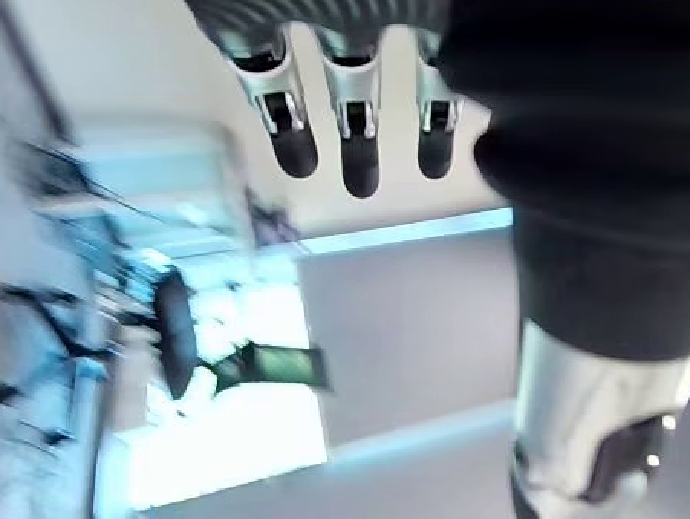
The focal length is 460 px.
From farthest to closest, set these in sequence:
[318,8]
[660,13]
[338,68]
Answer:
[338,68] → [318,8] → [660,13]

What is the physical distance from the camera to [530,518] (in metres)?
0.128

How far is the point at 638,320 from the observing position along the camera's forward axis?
0.245ft

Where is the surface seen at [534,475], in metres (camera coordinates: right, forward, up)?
(0.048, 0.112, -0.055)

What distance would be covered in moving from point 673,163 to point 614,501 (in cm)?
9.3

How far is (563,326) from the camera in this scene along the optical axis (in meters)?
0.091

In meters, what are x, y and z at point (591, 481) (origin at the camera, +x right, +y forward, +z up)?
(0.058, 0.103, -0.052)

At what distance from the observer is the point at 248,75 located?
0.126 m

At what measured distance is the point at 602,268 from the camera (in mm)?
68

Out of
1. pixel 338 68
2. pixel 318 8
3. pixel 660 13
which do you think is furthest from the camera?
pixel 338 68

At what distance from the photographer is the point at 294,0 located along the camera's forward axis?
78 mm

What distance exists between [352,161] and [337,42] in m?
0.076

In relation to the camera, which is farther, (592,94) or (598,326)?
(598,326)

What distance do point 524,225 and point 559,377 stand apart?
0.043 metres

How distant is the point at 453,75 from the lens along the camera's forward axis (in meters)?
0.066

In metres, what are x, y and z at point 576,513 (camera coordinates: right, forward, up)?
(0.060, 0.113, -0.066)

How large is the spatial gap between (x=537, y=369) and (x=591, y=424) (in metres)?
0.017

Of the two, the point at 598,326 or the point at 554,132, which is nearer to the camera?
the point at 554,132

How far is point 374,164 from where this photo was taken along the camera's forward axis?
181 mm

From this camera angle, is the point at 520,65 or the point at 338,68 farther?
the point at 338,68

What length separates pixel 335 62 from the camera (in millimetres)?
133

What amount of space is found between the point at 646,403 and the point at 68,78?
155.4 centimetres
